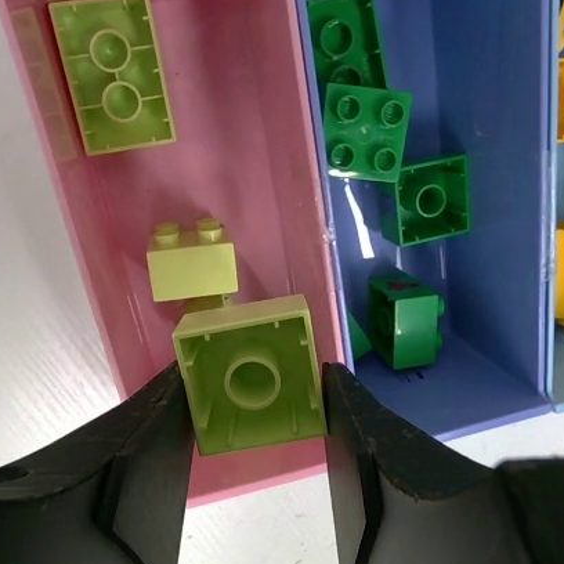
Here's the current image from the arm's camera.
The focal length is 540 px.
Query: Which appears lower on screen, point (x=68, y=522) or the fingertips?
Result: Point (x=68, y=522).
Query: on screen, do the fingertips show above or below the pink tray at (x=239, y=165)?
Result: Below.
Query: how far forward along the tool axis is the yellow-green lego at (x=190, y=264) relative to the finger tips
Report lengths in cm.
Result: 6 cm.
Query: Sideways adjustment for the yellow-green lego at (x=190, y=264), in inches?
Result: 1 in left.
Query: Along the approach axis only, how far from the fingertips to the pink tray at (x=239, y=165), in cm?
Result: 10 cm.
